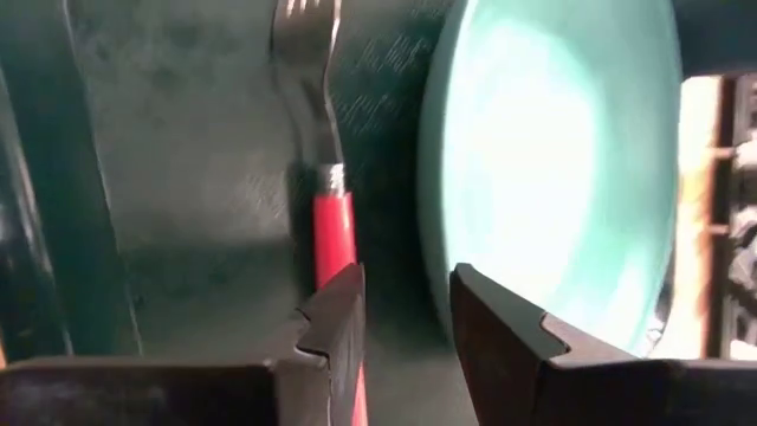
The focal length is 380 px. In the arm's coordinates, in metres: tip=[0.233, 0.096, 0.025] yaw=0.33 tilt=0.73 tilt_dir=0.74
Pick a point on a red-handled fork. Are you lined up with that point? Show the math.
Red-handled fork: pixel (334, 231)
Spot straight below the gripper: (338, 262)
Error right in the picture ≈ -0.008 m
Error up in the picture ≈ 0.012 m
Picture right, in the arm's axes = (cos(yaw), sin(yaw)) = (cos(0.33), sin(0.33)) = (0.946, 0.324)
Picture up, in the arm's axes = (-sin(yaw), cos(yaw)) = (-0.324, 0.946)
Move = error right × picture right + error up × picture up = -0.008 × (0.946, 0.324) + 0.012 × (-0.324, 0.946) = (-0.011, 0.009) m
Target = tip + move = (0.233, 0.096) + (-0.011, 0.009) = (0.222, 0.105) m
Length of the move = √((-0.011)² + 0.009²) = 0.014 m
Lined up (within 0.02 m)? 0.014 < 0.02, so yes
